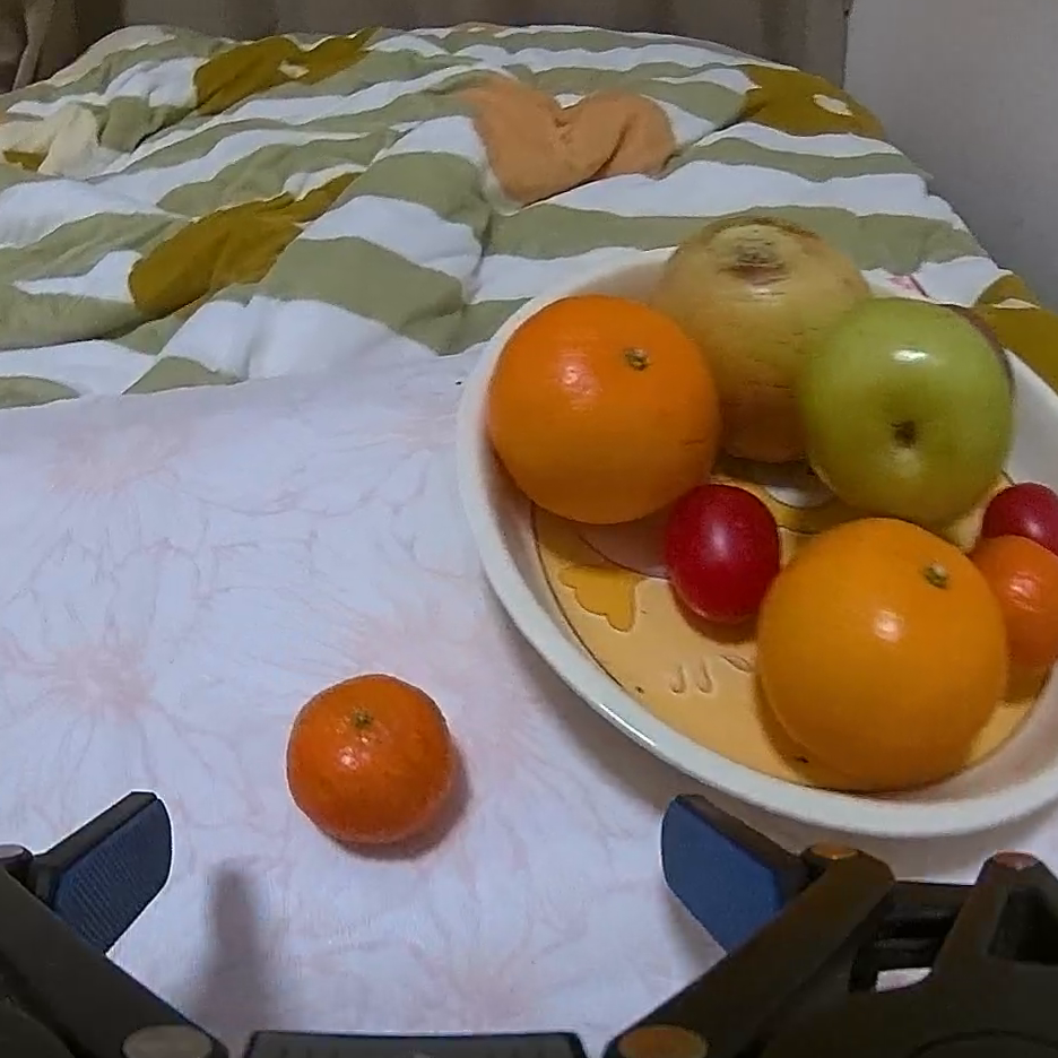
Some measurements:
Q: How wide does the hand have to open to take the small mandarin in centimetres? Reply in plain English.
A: About 3.6 cm across.
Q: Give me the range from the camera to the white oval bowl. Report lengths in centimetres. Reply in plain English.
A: That's 18.7 cm.
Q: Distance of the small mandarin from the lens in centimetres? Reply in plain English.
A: Roughly 16.9 cm.
